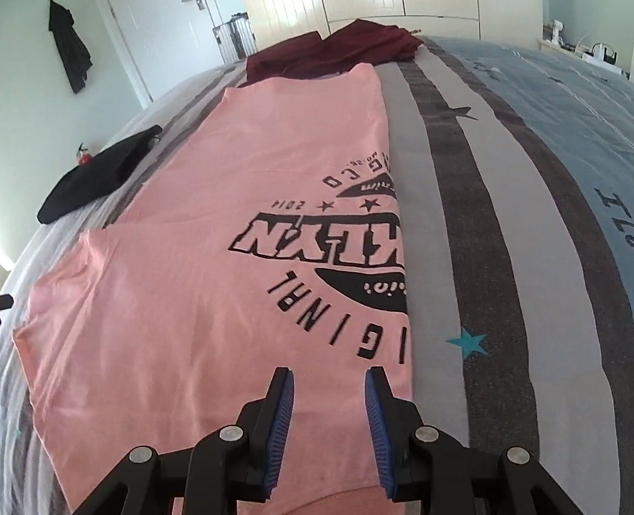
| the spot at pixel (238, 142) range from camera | 36.6 cm |
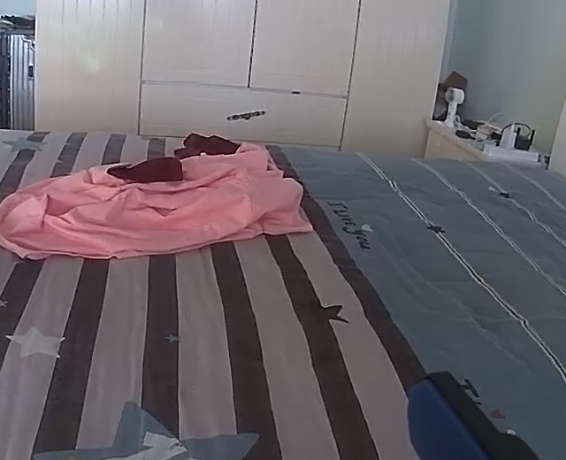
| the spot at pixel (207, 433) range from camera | 52.2 cm |
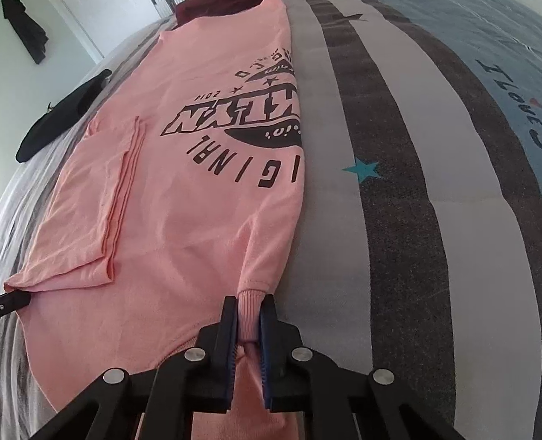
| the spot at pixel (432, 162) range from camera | 13.6 cm |
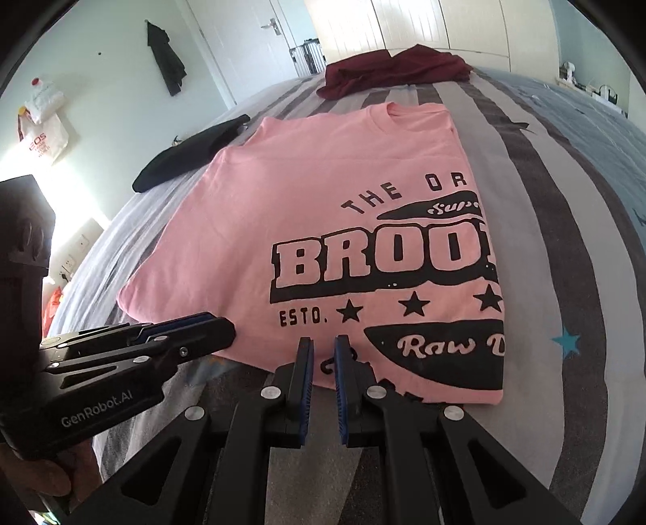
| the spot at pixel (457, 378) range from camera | 9.1 cm |
